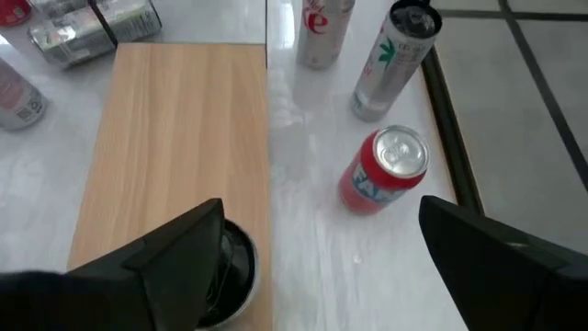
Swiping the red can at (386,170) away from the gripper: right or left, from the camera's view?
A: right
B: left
A
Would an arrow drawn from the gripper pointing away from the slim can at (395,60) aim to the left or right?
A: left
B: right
A
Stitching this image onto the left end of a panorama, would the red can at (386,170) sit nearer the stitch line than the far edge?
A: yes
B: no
A
